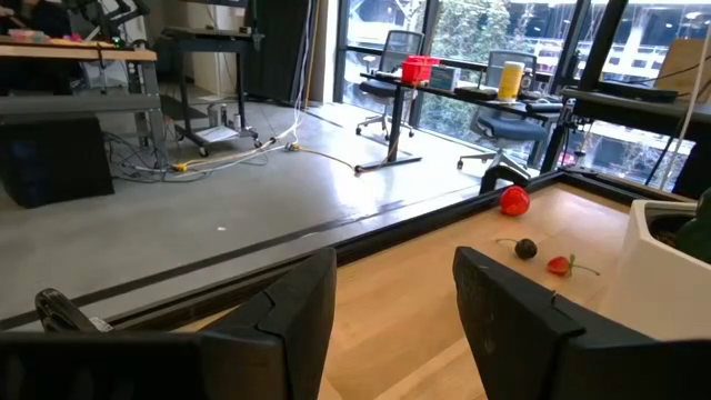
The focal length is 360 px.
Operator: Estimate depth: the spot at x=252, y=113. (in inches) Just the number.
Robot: 143.9
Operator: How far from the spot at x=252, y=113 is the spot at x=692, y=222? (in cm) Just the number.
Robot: 377.3
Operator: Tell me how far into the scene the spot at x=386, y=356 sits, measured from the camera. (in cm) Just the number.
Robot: 29.2
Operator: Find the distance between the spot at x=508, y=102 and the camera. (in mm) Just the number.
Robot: 1779
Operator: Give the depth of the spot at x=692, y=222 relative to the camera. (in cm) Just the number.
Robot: 23.6
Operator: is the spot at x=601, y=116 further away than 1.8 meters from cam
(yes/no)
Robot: no
